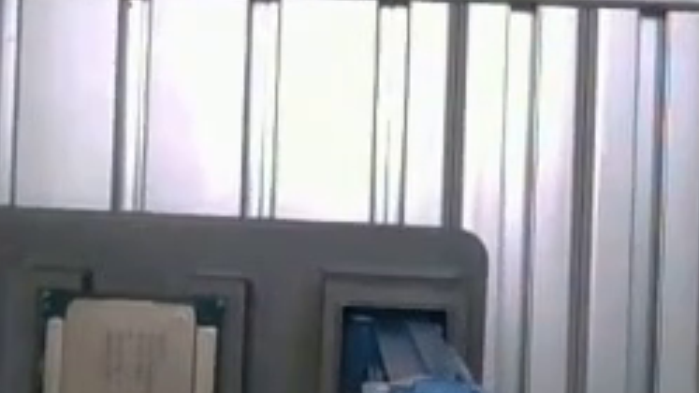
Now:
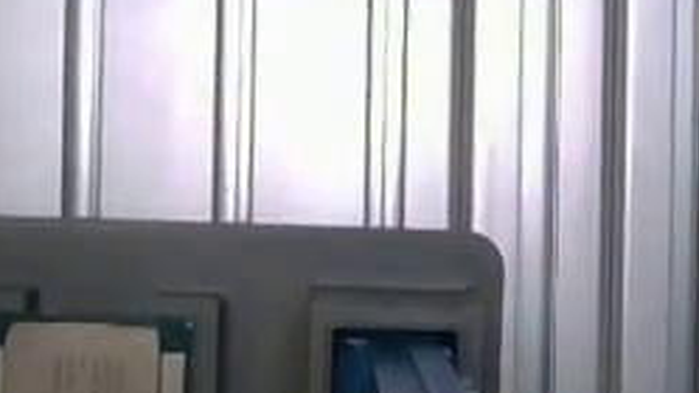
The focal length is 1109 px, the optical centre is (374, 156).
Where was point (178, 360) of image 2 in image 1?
[210, 333]
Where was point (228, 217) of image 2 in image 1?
[254, 212]
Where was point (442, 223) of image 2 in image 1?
[436, 220]
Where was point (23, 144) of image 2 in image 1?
[80, 148]
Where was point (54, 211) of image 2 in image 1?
[105, 205]
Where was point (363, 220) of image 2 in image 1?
[368, 217]
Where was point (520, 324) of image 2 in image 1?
[502, 308]
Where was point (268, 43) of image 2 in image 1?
[290, 65]
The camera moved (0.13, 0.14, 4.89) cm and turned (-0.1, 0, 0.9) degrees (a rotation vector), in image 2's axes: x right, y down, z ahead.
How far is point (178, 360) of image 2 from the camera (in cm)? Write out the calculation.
Match in image 1: (210, 333)
Lens distortion: small
Without the rotation = (210, 333) rotated by (0.1, 0, -0.9) degrees = (213, 334)
Shift in x = 213 − 178 = 35 px
Pixels from centre = 213 − 374 = -161 px
Depth = (focal length × move right − pixels from centre × move ahead) ÷ shift = (1109 × 0.13 − (-161) × 4.89) ÷ 35 = (144.17 − (-787.29)) ÷ 35 = 931.46 ÷ 35 = 26.6 cm
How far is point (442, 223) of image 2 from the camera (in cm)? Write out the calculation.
Match in image 1: (436, 220)
Lens distortion: small
Without the rotation = (436, 220) rotated by (0.1, 0, -0.9) degrees = (437, 217)
Shift in y = 217 − 223 = -6 px, too small to triangulate
Estimated depth ≈ 28.6 cm
